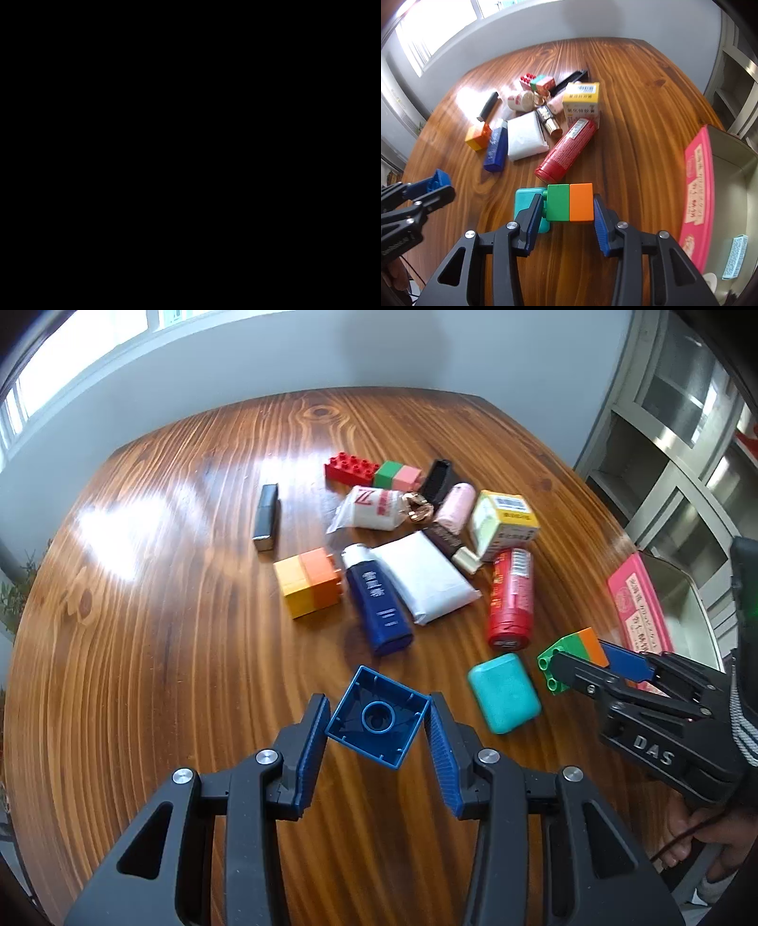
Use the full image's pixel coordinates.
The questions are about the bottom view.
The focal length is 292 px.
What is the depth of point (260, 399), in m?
0.46
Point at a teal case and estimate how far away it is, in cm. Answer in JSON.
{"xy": [503, 693], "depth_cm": 17.8}
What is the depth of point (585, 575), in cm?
26.1
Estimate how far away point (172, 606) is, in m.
0.21
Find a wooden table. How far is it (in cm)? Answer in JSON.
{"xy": [166, 642], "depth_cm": 19.4}
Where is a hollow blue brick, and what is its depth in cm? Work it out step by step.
Pixel: (377, 719)
Endpoints: (342, 698), (414, 736)
Apparent size = √((414 − 342)² + (736 − 698)²) = 81 px
Actual size ≈ 3.3 cm
Depth = focal length × actual size ÷ apparent size = 292 × 3.3 ÷ 81 = 11.9 cm
